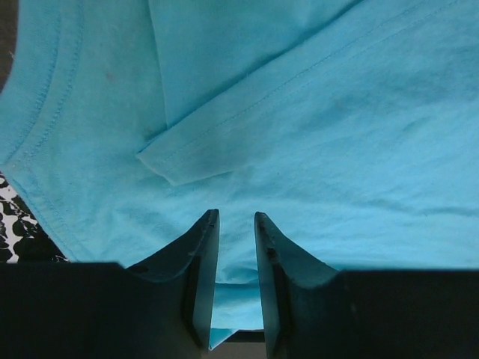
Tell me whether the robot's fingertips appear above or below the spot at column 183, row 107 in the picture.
The robot's fingertips appear below the spot at column 183, row 107 in the picture.

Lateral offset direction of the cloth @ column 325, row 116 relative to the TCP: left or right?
Measured against the claw, the cloth @ column 325, row 116 lies right.

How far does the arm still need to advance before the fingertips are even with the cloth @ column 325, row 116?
Along where the gripper points, the separation between its tips and the cloth @ column 325, row 116 is 4.1 centimeters.

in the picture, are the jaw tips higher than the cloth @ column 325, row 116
No.

